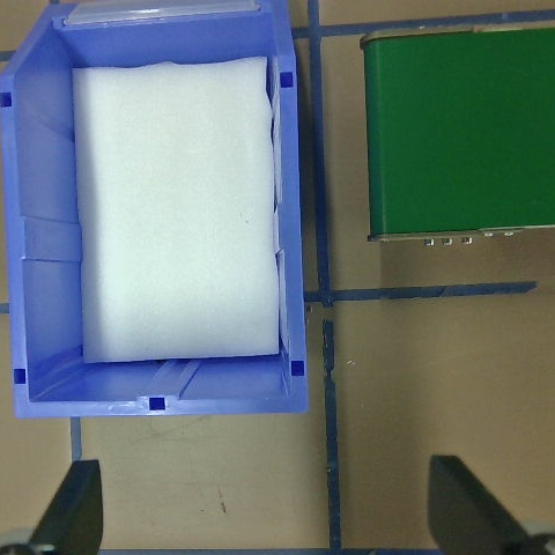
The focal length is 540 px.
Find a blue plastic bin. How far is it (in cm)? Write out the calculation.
Position in the image: (56, 384)
Edges: (6, 214), (298, 204)
Span in pixels = sqrt((298 - 6)**2 + (214 - 204)**2) = 292 px
Real span ~ 19.9 cm
Distance from the camera = focal length * real span / span in pixels = 540 * 19.9 / 292 = 36.8 cm
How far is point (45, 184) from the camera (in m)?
0.411
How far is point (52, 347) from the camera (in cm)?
41.0
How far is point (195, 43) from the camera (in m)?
0.446
